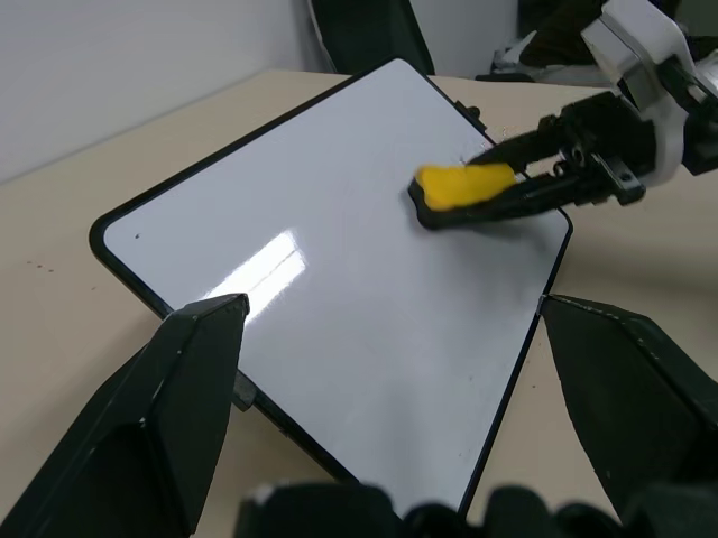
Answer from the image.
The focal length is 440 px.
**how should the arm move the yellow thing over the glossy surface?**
Keep it flat, press lightly.

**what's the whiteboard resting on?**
The whiteboard is lying on a beige tabletop.

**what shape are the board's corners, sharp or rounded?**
The board's corners are rounded.

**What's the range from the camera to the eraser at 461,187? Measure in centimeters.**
25.7 centimeters

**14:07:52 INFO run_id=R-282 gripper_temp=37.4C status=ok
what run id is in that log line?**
The run id is R-282.

